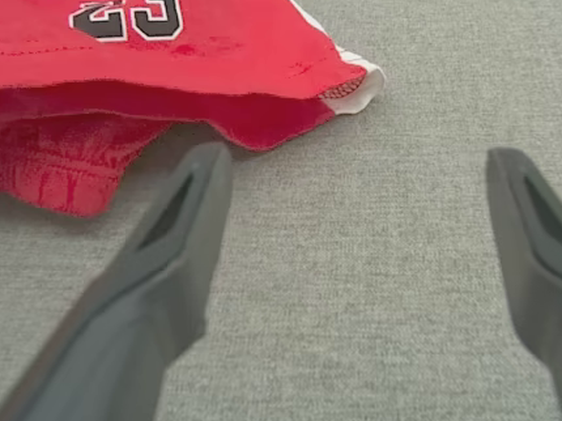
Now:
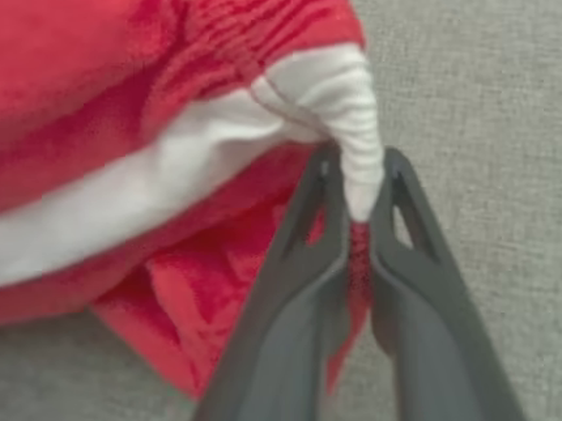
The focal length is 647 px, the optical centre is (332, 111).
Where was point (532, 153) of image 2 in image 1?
[414, 80]
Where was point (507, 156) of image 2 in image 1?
[397, 83]
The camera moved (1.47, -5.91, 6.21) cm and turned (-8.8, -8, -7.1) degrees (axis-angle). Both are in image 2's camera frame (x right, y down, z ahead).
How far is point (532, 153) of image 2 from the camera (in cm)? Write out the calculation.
In image 1: (414, 80)
Lens distortion: small
With the camera's turn undone = (414, 80) rotated by (8.8, 8, 7.1) degrees = (520, -7)
Disparity in y = -7 - 153 = -160 px
Pixels from centre = -7 - 111 = -118 px
Depth = (focal length × move down - pixels from centre × move ahead) / disparity = (647 × (-5.91) - (-118) × 6.21) / (-160) = (-3823.77 - (-732.78)) / (-160) = -3090.99 / (-160) = 19.3 cm
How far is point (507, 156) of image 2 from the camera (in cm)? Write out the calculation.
In image 1: (397, 83)
Lens distortion: small
With the camera's turn undone = (397, 83) rotated by (8.8, 8, 7.1) degrees = (502, -5)
Disparity in y = -5 - 156 = -161 px
Pixels from centre = -5 - 111 = -116 px
Depth = (focal length × move down - pixels from centre × move ahead) / disparity = (647 × (-5.91) - (-116) × 6.21) / (-161) = (-3823.77 - (-720.36)) / (-161) = -3103.41 / (-161) = 19.3 cm
